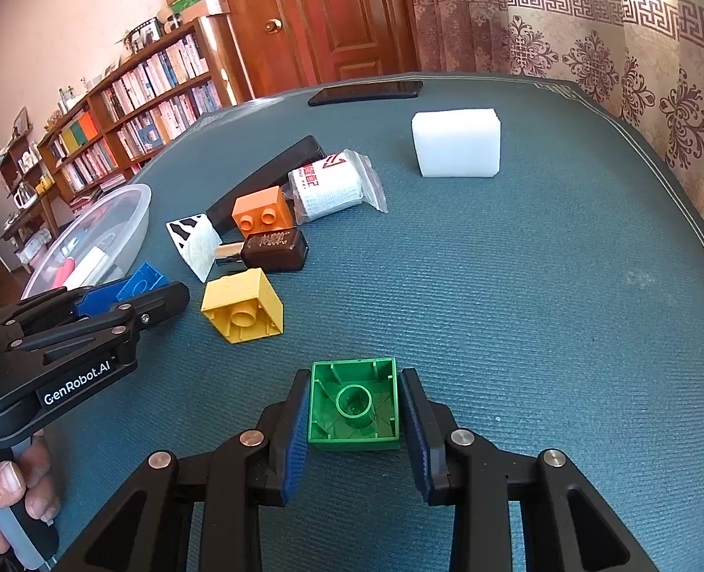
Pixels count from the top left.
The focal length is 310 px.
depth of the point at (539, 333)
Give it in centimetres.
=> 12.5
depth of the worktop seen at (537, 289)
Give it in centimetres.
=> 13.9
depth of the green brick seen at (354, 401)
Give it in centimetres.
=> 11.0
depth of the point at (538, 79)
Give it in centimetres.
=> 38.6
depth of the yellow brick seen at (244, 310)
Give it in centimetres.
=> 14.0
